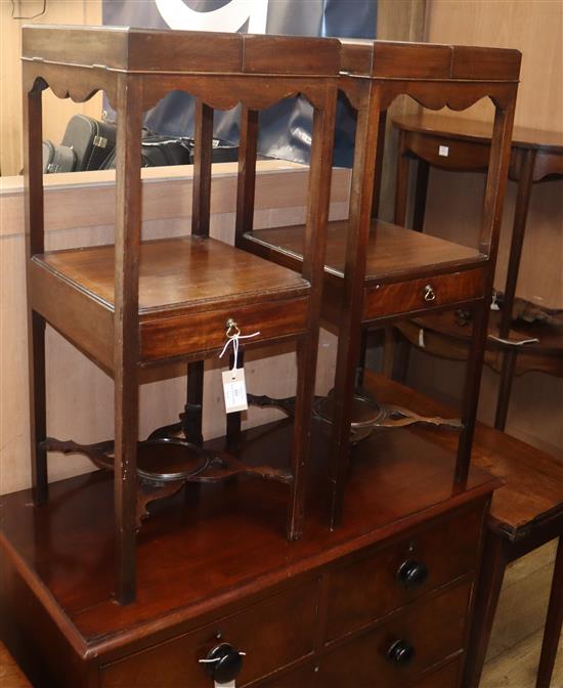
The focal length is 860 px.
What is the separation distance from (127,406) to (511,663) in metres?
1.38

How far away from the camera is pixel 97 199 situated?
4.93 ft

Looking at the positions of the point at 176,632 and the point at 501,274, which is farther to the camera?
the point at 501,274

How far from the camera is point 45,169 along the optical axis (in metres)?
2.40

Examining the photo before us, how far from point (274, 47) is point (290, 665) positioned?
101cm

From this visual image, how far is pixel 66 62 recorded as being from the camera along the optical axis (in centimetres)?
117

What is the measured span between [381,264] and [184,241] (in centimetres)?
35

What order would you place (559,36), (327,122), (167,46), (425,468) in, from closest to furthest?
(167,46), (327,122), (425,468), (559,36)

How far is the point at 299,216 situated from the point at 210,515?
66cm

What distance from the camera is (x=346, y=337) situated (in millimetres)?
1379

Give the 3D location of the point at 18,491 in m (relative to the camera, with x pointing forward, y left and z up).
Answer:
(1.55, 0.47, -0.27)

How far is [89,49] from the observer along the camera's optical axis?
1097 mm

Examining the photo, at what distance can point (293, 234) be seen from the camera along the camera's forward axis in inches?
63.2

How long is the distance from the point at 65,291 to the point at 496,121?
0.76 metres

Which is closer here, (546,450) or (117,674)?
(117,674)

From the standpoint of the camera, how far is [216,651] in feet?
4.41

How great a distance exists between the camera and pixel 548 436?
8.59ft

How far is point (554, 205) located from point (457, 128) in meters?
0.38

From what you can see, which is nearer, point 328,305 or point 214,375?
point 328,305

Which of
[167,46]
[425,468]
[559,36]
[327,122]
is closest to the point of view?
[167,46]

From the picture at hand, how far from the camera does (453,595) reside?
173 cm

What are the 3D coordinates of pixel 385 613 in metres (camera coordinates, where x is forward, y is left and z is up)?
(1.60, -0.19, -0.50)

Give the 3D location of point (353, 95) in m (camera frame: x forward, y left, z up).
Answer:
(1.29, -0.11, 0.37)
